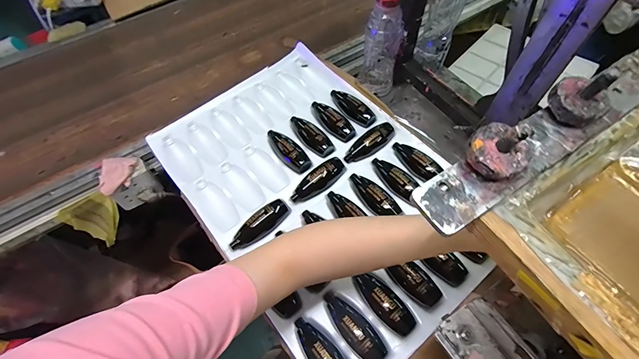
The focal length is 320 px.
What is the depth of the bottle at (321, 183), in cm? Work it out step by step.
Edges: (291, 200), (342, 162)
True size ≈ 10.5 cm
Size in the image = sqrt((342 - 291)^2 + (200 - 162)^2) = 64 px
Distance from the camera = focal length * true size / size in the image = 320 * 10.5 / 64 = 52.5 cm
